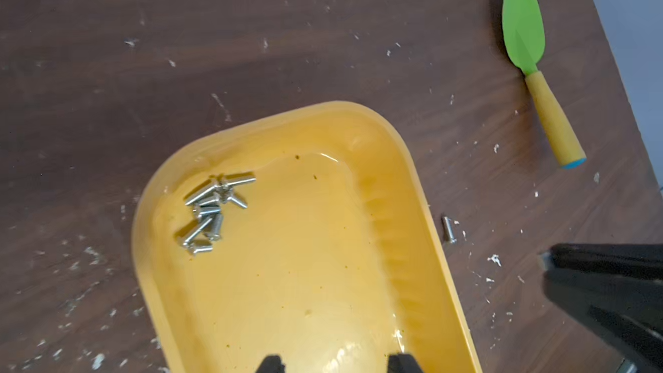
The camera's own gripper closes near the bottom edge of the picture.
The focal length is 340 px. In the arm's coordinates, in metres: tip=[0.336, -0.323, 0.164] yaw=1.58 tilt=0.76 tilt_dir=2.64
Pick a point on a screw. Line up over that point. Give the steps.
Screw: at (206, 219)
Where the gripper would land: (240, 298)
Gap right in the image ~ -0.025 m
Gap up in the image ~ 0.049 m
Image right, in the arm's axes = (cos(yaw), sin(yaw)) = (cos(1.58), sin(1.58)) = (-0.009, 1.000)
Image up, in the arm's axes = (-sin(yaw), cos(yaw)) = (-1.000, -0.009)
Move = gap right * image right + gap up * image up = -0.025 * (-0.009, 1.000) + 0.049 * (-1.000, -0.009) = (-0.049, -0.025) m
Target = tip + move = (0.336, -0.323) + (-0.049, -0.025) = (0.287, -0.348) m
Length of the move = sqrt((-0.049)**2 + (-0.025)**2) = 0.055 m
Lined up already (within 0.02 m)? 0.055 >= 0.02, so no
